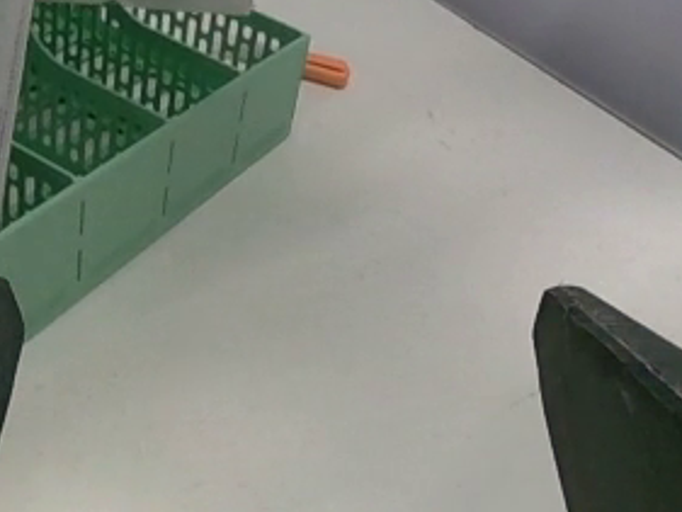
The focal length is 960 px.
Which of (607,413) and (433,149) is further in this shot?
(433,149)

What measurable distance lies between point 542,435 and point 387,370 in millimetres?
96

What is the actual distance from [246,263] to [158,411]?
0.437 feet

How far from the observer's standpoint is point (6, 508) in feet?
1.480

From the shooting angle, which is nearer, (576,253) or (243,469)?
(243,469)

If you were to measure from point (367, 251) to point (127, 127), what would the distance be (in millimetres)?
187

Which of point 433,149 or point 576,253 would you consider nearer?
point 576,253

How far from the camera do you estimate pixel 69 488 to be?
46.6cm

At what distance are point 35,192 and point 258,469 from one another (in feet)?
0.788

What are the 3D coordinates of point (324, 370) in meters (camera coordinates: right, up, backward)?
(-0.010, -0.066, -0.560)

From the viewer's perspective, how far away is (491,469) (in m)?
0.533

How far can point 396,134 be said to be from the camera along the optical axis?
765 millimetres

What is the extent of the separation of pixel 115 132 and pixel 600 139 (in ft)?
1.366

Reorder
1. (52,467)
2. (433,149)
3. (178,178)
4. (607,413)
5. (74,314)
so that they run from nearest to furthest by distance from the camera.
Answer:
(607,413) < (52,467) < (74,314) < (178,178) < (433,149)

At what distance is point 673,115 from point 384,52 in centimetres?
27.9

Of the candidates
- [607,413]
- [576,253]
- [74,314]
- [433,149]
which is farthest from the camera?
[433,149]

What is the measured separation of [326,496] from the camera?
1.629 feet

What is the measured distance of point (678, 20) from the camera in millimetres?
865

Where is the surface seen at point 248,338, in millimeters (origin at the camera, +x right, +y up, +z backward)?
(-55, -48, -566)

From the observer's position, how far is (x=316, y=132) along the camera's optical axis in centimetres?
74.4

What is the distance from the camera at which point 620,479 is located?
0.112 m

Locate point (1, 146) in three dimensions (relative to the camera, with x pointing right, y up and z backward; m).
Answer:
(-0.157, 0.051, -0.433)

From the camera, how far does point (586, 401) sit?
4.93 inches
